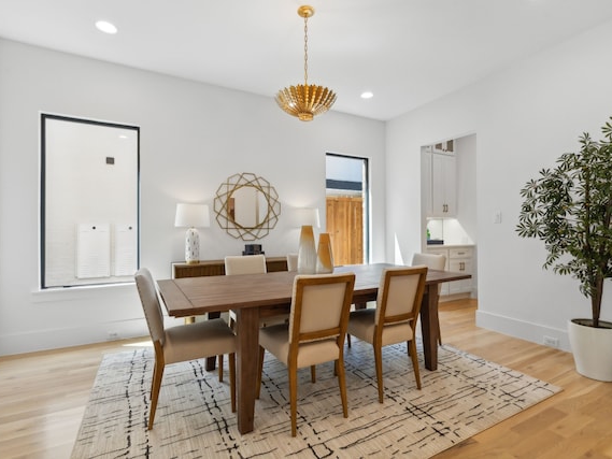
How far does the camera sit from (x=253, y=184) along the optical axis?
14.4 feet

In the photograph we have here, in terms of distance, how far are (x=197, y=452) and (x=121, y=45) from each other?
3.45m

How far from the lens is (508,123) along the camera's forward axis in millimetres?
3618

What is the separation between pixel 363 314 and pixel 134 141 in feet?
10.1

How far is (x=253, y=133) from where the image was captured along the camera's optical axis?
14.4 feet

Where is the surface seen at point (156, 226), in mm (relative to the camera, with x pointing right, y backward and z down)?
(-1663, -3824, -35)

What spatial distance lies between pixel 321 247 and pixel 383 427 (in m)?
1.20

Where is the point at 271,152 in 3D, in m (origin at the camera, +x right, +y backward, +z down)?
(-0.45, -4.50, -1.02)

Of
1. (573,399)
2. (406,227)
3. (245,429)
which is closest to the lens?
(245,429)

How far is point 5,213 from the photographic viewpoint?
319cm

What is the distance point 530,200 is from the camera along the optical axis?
3068 millimetres

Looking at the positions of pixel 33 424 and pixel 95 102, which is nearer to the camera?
pixel 33 424

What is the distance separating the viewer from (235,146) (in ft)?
14.0

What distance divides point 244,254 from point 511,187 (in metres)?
3.08

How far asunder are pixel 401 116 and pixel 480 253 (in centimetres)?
241

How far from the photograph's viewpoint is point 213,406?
7.28ft

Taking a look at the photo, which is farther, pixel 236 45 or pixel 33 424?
pixel 236 45

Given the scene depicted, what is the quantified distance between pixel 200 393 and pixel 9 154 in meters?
2.84

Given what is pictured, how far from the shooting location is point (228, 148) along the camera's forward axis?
4.22m

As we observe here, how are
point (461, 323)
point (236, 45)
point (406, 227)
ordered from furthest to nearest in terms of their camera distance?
point (406, 227)
point (461, 323)
point (236, 45)

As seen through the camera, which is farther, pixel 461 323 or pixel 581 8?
pixel 461 323

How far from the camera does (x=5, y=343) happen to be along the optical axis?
3.17 m

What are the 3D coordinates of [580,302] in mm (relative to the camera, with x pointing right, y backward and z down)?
(2499, -3039, 666)
